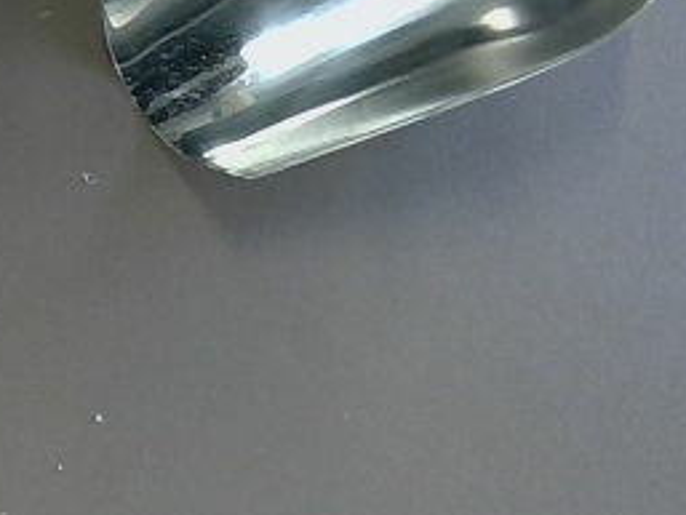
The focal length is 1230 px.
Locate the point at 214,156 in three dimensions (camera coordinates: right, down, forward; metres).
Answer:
(-0.033, -0.026, 0.313)

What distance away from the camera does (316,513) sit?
0.327m

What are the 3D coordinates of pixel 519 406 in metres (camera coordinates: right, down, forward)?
(0.046, 0.040, 0.338)

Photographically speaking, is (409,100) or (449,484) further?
(449,484)

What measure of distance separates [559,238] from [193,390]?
0.106 meters

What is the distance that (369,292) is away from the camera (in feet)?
1.082

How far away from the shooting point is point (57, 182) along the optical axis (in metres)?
0.313

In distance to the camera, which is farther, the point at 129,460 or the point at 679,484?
the point at 679,484

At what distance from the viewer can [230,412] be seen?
32.2cm

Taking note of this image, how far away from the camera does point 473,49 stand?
0.308 meters

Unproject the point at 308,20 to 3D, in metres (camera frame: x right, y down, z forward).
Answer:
(-0.009, -0.058, 0.305)

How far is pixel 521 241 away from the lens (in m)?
0.338

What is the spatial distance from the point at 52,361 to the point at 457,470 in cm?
11.2

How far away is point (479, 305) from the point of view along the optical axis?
0.336 m

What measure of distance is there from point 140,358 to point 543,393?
0.108 metres

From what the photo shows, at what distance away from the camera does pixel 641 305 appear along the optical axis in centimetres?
34.5

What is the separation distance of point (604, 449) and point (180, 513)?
115 mm

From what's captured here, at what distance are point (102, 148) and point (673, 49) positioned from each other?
155 mm

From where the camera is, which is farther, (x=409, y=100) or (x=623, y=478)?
(x=623, y=478)

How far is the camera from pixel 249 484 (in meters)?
0.323

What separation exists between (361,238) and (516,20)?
0.067m
